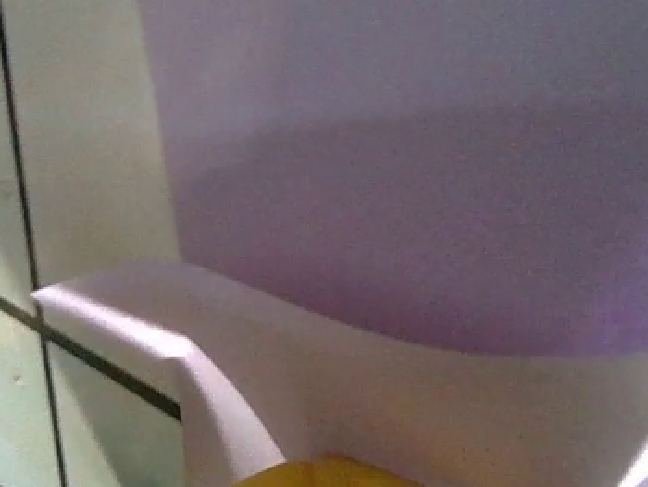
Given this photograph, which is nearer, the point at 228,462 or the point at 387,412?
the point at 387,412

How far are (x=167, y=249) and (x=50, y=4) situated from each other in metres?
0.048

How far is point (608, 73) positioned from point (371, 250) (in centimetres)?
3.4

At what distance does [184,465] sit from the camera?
128 millimetres

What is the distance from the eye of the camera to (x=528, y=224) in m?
0.071

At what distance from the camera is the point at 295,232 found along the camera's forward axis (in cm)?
9.5

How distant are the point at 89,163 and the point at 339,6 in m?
0.064

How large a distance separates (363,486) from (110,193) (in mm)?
69

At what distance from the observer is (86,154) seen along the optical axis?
0.127 metres

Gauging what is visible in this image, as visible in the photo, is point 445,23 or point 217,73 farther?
point 217,73

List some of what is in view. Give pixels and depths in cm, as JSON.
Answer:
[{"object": "paper", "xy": [500, 58], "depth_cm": 6.9}]

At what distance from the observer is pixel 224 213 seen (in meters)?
0.103

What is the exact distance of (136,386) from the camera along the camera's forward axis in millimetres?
135

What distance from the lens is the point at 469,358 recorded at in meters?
0.080

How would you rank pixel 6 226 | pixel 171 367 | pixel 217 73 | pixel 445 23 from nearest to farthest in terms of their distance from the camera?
pixel 445 23 → pixel 217 73 → pixel 171 367 → pixel 6 226

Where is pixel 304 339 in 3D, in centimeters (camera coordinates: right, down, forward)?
(-0.3, 1.2, 9.5)

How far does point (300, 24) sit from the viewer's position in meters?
0.085

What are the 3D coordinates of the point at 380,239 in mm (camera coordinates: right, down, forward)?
(6, 0, 85)
